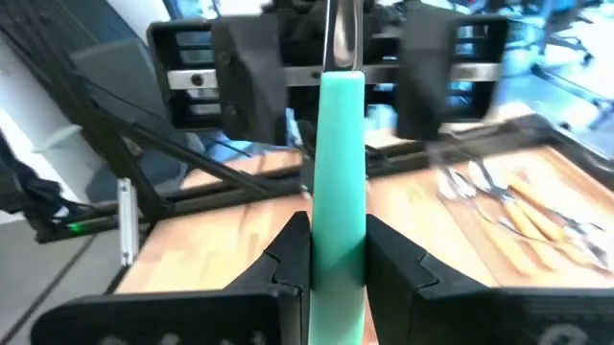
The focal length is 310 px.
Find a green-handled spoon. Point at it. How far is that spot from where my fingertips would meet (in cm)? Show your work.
Where the fingertips would meet: pixel (343, 224), depth ≈ 10.9 cm
Green-handled spoon: pixel (342, 182), depth ≈ 8.5 cm
Forward = object depth - fingertip depth = 8.5 - 10.9 = -2.4 cm
Right of the fingertips ≈ -0.3 cm
Down from the fingertips ≈ -1.6 cm
Total distance = sqrt(forward^2 + right^2 + down^2) = sqrt((-2.4)^2 + (-0.3)^2 + (-1.6)^2) = 2.9 cm
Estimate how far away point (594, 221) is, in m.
0.371
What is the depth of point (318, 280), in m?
0.086
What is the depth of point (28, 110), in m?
2.315
